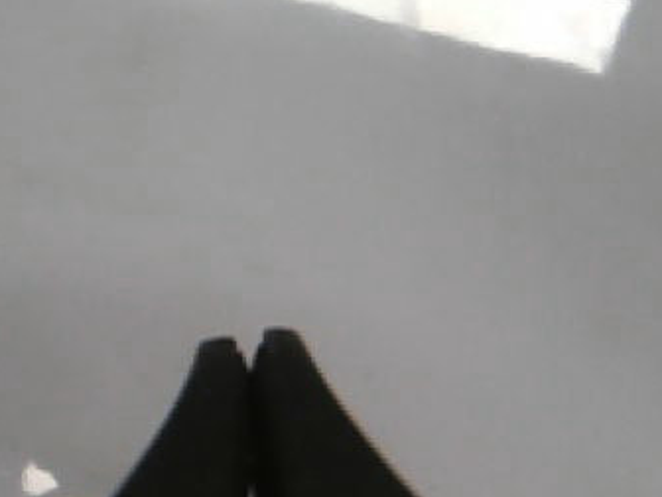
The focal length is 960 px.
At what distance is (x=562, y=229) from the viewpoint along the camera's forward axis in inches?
8.54

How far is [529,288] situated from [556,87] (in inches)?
1.84

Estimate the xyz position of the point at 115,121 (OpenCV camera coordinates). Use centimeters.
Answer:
(-4.7, -2.7, 20.5)

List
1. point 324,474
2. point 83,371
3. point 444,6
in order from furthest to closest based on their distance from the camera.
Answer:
point 444,6
point 83,371
point 324,474

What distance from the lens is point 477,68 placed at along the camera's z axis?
22.0 cm

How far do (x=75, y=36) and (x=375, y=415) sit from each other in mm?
103

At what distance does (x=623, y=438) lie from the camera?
21.2 cm

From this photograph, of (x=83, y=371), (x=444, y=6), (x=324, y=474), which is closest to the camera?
(x=324, y=474)

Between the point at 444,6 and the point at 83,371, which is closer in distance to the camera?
the point at 83,371

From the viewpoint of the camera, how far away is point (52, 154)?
0.20 m

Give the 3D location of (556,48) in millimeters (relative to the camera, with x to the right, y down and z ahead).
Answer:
(51, -46, 222)

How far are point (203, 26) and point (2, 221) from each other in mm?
61

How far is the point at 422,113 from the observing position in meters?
0.22

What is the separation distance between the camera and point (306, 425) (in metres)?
0.09

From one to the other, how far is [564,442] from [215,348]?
120mm

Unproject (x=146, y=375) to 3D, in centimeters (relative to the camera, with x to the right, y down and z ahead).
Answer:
(-3.8, 2.6, 20.0)

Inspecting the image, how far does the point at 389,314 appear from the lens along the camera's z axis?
20.8 cm

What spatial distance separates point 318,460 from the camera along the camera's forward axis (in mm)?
87

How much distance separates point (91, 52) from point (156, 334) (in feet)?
0.21

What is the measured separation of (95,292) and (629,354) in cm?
11.3

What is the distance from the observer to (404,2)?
219 mm

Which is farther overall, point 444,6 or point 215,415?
point 444,6
